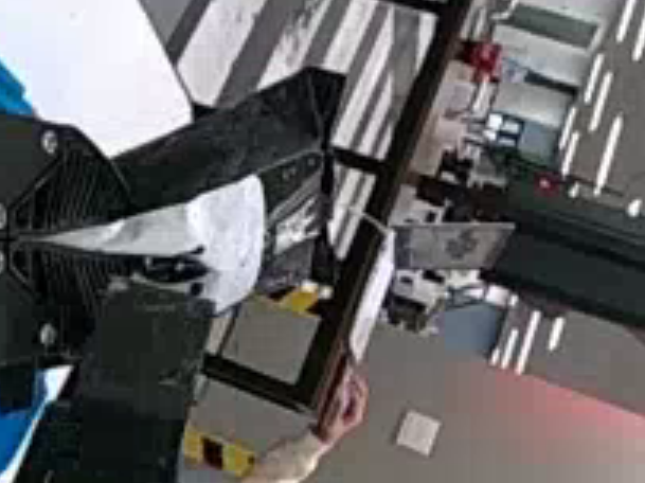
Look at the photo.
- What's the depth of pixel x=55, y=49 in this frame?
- Roughly 55.1 cm.
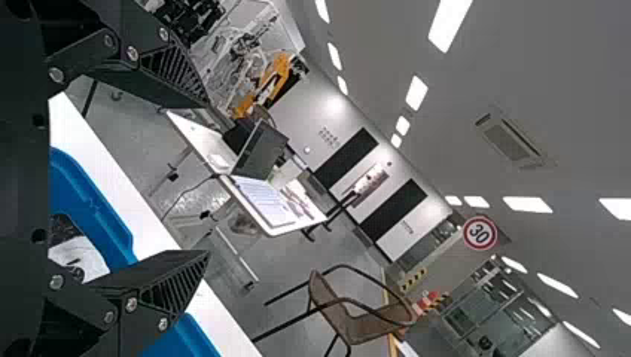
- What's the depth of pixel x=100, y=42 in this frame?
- Roughly 11.2 cm.
